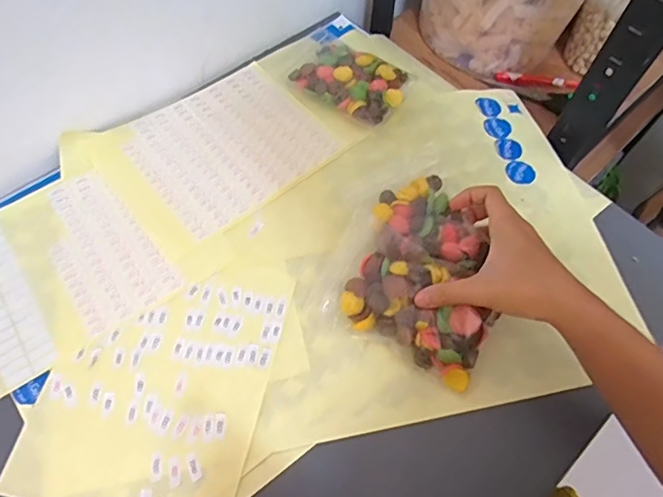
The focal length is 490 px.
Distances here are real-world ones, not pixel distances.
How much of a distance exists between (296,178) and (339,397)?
211mm

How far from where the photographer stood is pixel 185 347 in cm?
39.5

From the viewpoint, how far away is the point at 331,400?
0.377 metres

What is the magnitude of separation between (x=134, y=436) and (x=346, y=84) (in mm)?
382

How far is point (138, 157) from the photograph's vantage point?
0.485 m

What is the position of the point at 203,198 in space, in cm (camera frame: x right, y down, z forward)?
(-12.0, -4.7, 46.4)

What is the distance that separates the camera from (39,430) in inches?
14.38

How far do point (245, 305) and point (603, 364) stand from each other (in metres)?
0.269

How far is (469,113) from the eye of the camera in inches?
20.78

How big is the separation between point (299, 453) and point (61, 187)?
32.7 centimetres

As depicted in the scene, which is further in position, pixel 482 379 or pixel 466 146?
pixel 466 146

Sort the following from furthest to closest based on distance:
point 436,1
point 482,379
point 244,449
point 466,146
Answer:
point 436,1
point 466,146
point 482,379
point 244,449

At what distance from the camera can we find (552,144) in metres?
0.514

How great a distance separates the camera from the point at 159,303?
0.413 meters

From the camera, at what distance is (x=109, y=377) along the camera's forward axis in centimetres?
38.3

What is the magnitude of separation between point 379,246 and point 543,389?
0.563 feet

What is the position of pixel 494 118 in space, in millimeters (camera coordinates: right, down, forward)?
(174, -139, 528)

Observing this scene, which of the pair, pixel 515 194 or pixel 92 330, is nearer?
pixel 92 330

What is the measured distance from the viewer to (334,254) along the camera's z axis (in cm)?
43.1

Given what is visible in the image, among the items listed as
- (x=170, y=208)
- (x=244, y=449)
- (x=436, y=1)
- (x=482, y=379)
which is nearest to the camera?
(x=244, y=449)

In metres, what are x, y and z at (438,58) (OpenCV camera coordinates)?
(0.136, -0.241, 0.626)

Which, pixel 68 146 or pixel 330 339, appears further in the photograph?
pixel 68 146

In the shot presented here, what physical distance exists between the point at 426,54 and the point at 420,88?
4.79 inches
